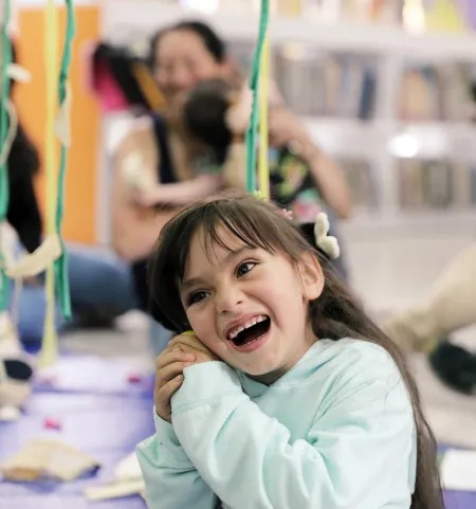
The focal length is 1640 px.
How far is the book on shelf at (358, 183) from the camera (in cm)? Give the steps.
Endpoints: (353, 159), (369, 207)
True span: about 16.7 cm
Span in pixels = sqrt((369 - 353)^2 + (207 - 159)^2) = 51 px
Depth = focal length * true span / span in pixels = 1640 * 16.7 / 51 = 537.0 cm
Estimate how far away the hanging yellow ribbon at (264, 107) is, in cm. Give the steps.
Endpoints: (264, 39), (263, 198)
True span: about 18.6 cm
Span in pixels = sqrt((264 - 263)^2 + (198 - 39)^2) = 159 px
Depth = focal length * true span / span in pixels = 1640 * 18.6 / 159 = 191.8 cm
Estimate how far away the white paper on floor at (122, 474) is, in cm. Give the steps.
Endpoints: (84, 489), (144, 489)
True span: about 7.3 cm
Span in pixels = 144 - 84 = 60 px
Depth = focal length * true span / span in pixels = 1640 * 7.3 / 60 = 199.5 cm
